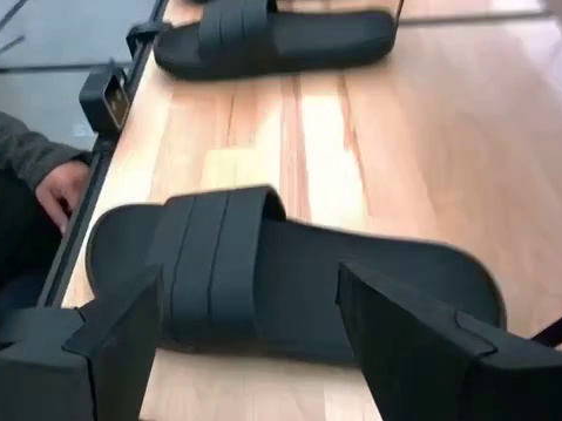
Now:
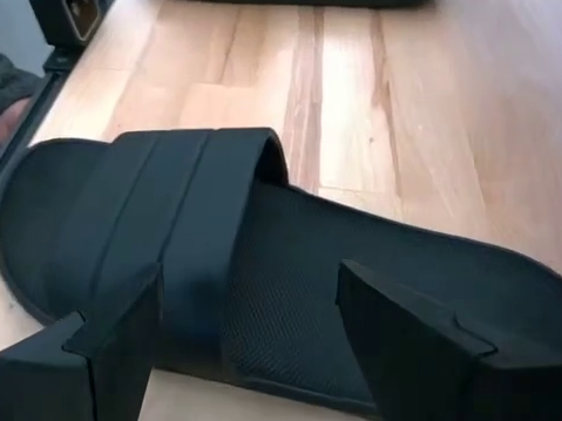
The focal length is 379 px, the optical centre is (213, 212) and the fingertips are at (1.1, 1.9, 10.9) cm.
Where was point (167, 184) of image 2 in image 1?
[207, 230]
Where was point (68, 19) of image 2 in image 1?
[109, 113]
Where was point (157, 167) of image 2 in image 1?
[198, 220]
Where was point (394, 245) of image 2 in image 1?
[366, 250]
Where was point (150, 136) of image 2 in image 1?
[190, 198]
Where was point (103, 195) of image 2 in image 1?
[167, 243]
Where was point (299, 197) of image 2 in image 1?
[296, 226]
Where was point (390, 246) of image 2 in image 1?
[363, 251]
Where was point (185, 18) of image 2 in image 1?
[194, 98]
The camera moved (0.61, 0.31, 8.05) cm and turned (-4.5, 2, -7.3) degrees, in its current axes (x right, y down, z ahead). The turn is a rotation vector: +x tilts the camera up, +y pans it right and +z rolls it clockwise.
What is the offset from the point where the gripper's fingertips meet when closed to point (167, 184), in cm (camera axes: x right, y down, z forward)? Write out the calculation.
Match in image 1: (207, 230)
Lens distortion: small
Without the rotation = (207, 230) rotated by (4.5, -2, 7.3) degrees = (193, 199)
Parallax in x = 193 - 167 = 26 px
Pixels from centre = 193 - 213 = -20 px
Depth = (focal length * move right - pixels from centre * move ahead) / parallax = (379 * 0.61 - (-20) * 8.05) / 26 = (231.19 - (-161)) / 26 = 392.19 / 26 = 15.1 cm
Right of the camera = (x - centre x) * depth / focal length = (167 - 213) * 15.1 / 379 = -1.8 cm
Down from the camera = (y - centre y) * depth / focal length = (184 - 212) * 15.1 / 379 = -1.1 cm
From the fingertips = (right, down, depth) - fingertips = (-1.8, -1.1, 15.1) - (1.1, 1.9, 10.9) = (-2.9, -3.0, 4.2) cm
Between the fingers? no
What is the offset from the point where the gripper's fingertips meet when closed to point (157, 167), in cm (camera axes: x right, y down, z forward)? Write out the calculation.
Match in image 1: (198, 220)
Lens distortion: small
Without the rotation = (198, 220) rotated by (4.5, -2, 7.3) degrees = (186, 187)
Parallax in x = 186 - 157 = 29 px
Pixels from centre = 186 - 213 = -27 px
Depth = (focal length * move right - pixels from centre * move ahead) / parallax = (379 * 0.61 - (-27) * 8.05) / 29 = (231.19 - (-217.35)) / 29 = 448.54 / 29 = 15.5 cm
Right of the camera = (x - centre x) * depth / focal length = (157 - 213) * 15.5 / 379 = -2.3 cm
Down from the camera = (y - centre y) * depth / focal length = (167 - 212) * 15.5 / 379 = -1.8 cm
From the fingertips = (right, down, depth) - fingertips = (-2.3, -1.8, 15.5) - (1.1, 1.9, 10.9) = (-3.4, -3.7, 4.6) cm
Between the fingers? no
